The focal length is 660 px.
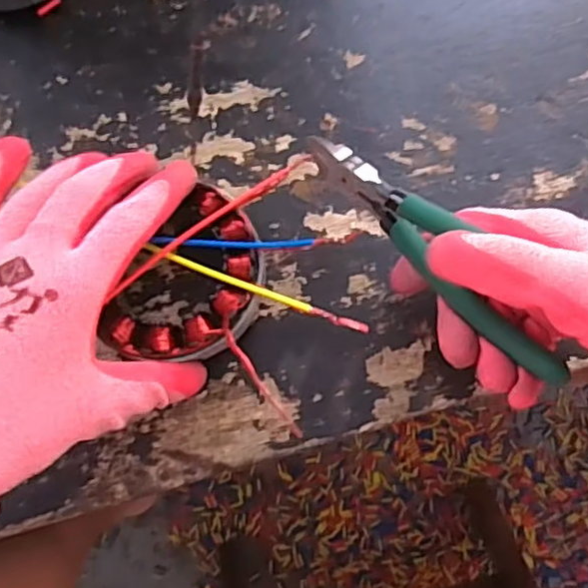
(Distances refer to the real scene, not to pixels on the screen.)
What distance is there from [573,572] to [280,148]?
73.3 centimetres

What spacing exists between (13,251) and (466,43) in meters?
0.265

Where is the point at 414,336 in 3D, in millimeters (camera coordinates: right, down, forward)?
(62, 19, 335)

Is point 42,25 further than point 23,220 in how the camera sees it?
Yes

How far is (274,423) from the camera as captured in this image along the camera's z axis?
329mm

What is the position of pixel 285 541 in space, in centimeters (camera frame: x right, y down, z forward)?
(-0.9, 30.2, 86.6)

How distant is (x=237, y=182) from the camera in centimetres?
35.4

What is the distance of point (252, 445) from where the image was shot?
32.7cm

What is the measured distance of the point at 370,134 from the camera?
1.164 feet

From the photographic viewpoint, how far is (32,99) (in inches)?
14.38

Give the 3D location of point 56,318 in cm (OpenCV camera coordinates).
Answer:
(-8.8, 0.7, 25.3)

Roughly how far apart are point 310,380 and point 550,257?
13.9 centimetres

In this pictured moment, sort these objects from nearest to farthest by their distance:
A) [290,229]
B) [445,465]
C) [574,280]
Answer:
[574,280], [290,229], [445,465]

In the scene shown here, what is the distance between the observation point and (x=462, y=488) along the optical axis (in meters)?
0.863

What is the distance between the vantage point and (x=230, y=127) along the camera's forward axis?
0.360 metres

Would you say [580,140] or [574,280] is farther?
[580,140]

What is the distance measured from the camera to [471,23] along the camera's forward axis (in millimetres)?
366

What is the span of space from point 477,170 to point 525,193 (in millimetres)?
28

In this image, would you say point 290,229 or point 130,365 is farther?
point 290,229

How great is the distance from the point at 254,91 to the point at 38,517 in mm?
240

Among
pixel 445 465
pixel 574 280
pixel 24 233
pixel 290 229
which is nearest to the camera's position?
pixel 574 280

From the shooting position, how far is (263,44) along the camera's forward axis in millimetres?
367

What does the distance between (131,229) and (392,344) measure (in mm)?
141
